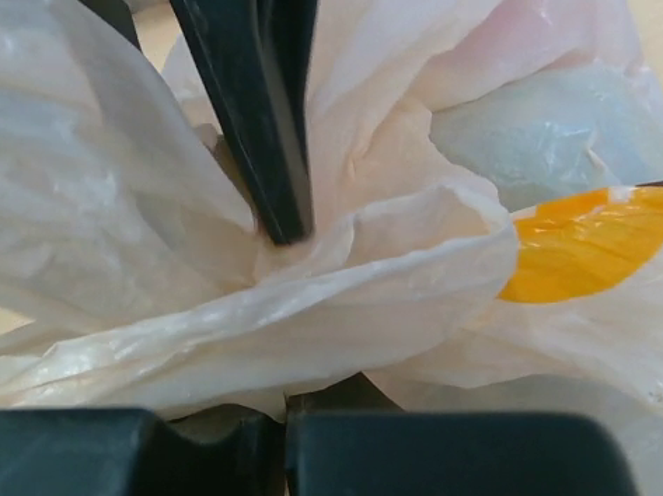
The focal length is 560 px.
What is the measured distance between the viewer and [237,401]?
8.2 centimetres

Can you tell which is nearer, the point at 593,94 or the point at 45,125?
the point at 45,125

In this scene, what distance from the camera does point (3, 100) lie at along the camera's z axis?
0.08 m

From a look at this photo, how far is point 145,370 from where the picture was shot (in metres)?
0.09

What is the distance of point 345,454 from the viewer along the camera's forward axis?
0.03 meters

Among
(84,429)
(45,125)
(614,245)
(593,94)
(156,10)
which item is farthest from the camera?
(156,10)

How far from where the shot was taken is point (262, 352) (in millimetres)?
101

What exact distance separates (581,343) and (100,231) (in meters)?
0.14

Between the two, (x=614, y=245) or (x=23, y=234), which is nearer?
(x=23, y=234)

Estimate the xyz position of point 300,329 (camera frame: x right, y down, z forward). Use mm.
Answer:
(-6, 15, 105)

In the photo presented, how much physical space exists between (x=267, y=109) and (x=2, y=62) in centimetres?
3.9

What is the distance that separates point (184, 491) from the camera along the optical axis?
42 mm

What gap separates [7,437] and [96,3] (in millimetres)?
98

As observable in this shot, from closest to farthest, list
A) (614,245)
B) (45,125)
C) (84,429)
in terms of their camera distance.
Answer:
(84,429)
(45,125)
(614,245)

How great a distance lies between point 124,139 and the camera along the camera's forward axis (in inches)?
3.56

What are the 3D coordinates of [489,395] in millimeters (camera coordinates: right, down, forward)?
(72, 67, 255)

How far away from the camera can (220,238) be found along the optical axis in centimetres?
10.7

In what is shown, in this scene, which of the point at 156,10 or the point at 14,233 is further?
the point at 156,10

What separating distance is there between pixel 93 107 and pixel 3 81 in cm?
1.3

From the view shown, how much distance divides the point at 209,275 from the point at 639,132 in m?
0.25

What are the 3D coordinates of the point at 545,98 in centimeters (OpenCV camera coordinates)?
(10.4, -7.2, 27.0)

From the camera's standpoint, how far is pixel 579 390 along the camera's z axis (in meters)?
0.25
